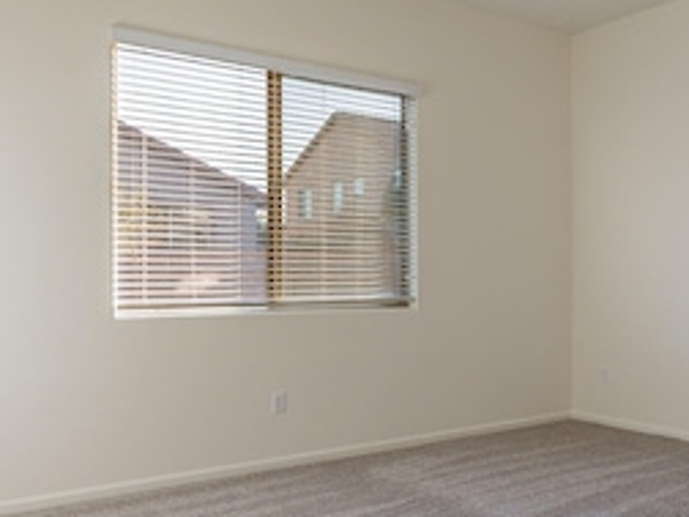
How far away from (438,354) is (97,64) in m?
2.49

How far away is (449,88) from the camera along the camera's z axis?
5.14m

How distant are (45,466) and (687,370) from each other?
140 inches

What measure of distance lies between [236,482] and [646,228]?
117 inches

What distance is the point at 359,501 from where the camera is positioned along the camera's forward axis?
3.80 meters

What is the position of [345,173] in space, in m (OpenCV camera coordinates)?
(0.05, -0.52, 4.91)

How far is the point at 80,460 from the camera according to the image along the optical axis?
415 centimetres

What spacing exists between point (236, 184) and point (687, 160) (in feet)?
9.04

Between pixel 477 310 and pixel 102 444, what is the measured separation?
231 cm

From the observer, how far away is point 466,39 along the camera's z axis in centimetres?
521

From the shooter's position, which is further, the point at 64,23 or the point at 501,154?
the point at 501,154

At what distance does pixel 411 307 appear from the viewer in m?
5.00

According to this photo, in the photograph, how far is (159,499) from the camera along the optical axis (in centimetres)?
411

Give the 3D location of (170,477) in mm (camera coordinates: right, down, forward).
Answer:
(-816, 1113, 4309)

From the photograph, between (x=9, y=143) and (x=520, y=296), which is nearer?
(x=9, y=143)

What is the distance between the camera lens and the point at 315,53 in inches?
187

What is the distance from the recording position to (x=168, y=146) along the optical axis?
14.5 feet

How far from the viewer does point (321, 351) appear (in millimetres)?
4720

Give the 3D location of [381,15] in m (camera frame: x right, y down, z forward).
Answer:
(0.27, -1.50, 4.93)

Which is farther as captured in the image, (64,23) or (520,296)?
(520,296)

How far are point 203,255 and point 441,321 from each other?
1.52m
